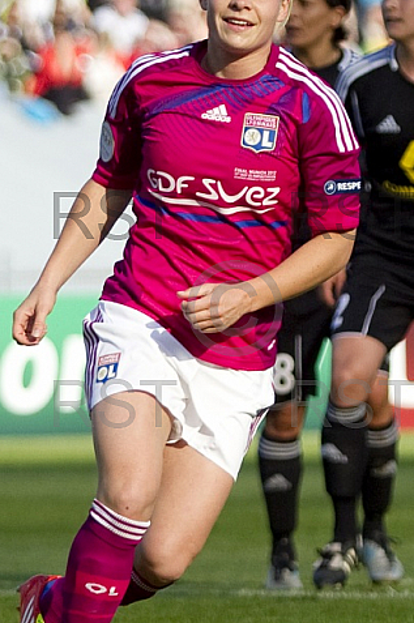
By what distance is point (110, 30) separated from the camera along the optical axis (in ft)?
126

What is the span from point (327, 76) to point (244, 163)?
21.0ft

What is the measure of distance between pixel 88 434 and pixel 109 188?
25.9 m

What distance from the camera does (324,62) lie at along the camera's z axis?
15.6 m

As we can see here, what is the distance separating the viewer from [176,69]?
31.0 ft

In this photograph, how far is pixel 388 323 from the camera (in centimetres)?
1447

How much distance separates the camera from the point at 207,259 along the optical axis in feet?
30.4

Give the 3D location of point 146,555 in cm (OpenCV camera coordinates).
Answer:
(-15, 62, 914)

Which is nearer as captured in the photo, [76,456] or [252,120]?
[252,120]

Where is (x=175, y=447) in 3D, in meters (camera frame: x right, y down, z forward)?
(-0.08, 0.35, 9.31)

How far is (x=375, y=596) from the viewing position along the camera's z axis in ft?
47.2

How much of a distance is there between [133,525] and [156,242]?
3.14 feet

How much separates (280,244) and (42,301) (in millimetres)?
838

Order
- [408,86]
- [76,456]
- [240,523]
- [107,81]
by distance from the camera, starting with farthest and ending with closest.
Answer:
[107,81]
[76,456]
[240,523]
[408,86]

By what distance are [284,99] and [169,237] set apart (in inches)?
18.3

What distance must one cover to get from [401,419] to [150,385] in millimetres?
25055

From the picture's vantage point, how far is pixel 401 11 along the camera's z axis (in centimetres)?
1438

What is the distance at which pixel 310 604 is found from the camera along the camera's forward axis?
13904 mm

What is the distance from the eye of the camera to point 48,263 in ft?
30.9

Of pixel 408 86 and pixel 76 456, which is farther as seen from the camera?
pixel 76 456

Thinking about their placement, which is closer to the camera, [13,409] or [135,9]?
[13,409]

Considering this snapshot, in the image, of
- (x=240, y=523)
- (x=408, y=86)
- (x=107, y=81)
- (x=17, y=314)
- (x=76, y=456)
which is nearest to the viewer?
(x=17, y=314)

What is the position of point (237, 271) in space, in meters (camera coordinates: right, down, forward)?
(0.08, -0.10, 9.27)
